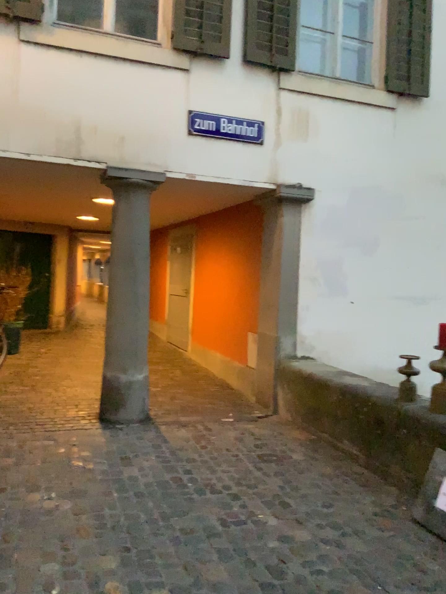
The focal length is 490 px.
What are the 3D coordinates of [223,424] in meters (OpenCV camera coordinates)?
(0.01, 1.21, 4.43)

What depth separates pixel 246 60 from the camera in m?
4.67

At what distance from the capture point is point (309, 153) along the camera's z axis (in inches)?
192

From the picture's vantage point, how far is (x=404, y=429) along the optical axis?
130 inches

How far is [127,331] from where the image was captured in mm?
4359

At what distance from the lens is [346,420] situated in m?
3.93

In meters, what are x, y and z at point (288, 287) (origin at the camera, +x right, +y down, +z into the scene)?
(0.66, -0.03, 4.95)

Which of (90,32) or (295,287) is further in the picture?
(295,287)

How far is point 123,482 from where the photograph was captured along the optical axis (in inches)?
124

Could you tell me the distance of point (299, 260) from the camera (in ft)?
16.1

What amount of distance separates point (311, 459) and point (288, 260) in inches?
78.1

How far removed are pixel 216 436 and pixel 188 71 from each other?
3234 mm

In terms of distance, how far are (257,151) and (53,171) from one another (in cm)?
192

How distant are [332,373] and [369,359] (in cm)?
41

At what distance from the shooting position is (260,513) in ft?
9.45

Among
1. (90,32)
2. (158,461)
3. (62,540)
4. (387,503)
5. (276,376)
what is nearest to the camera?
(62,540)

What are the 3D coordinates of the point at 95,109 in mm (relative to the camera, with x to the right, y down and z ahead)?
(-1074, -1539, 4172)

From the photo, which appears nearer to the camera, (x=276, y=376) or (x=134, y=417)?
(x=134, y=417)

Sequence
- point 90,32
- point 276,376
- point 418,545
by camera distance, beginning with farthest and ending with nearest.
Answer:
point 276,376 > point 90,32 > point 418,545

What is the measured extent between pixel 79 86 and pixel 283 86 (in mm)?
1944

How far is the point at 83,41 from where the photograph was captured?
4.15 metres

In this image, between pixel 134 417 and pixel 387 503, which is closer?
pixel 387 503

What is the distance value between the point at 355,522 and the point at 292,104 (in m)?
3.77
